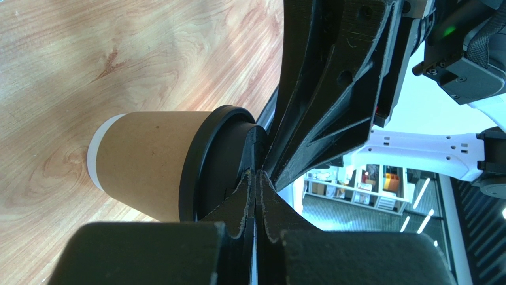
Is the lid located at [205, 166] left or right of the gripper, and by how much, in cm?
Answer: left: 2.4 cm
